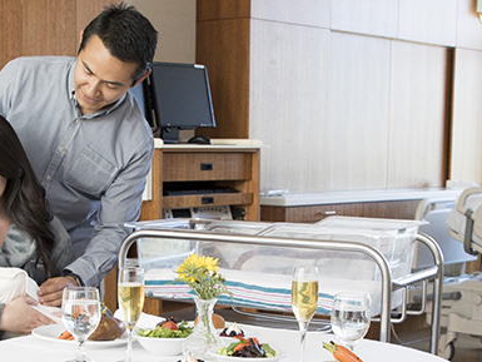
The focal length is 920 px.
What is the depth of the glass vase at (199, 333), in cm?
159.4
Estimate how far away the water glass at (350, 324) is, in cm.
149.9
